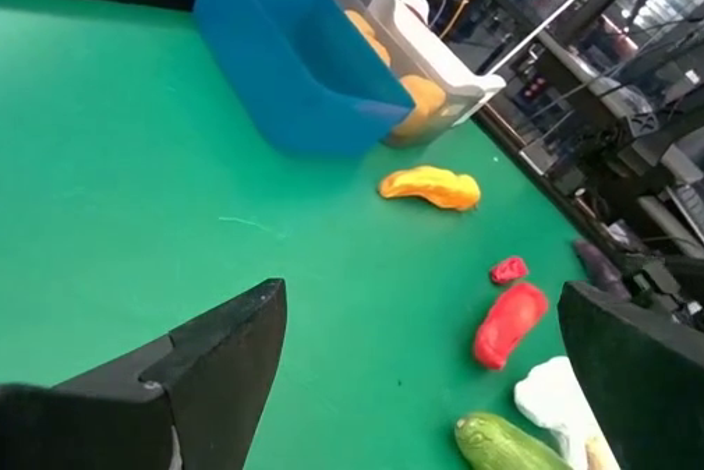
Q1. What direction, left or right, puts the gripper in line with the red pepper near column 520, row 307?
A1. right

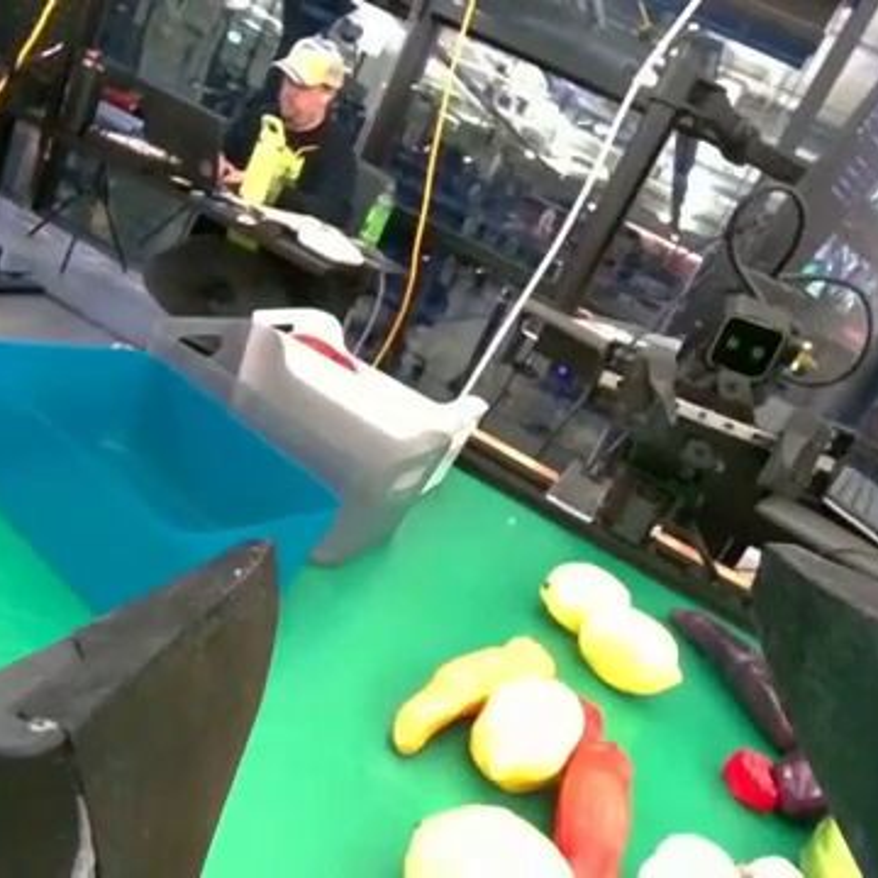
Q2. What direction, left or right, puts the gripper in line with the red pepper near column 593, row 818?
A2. right

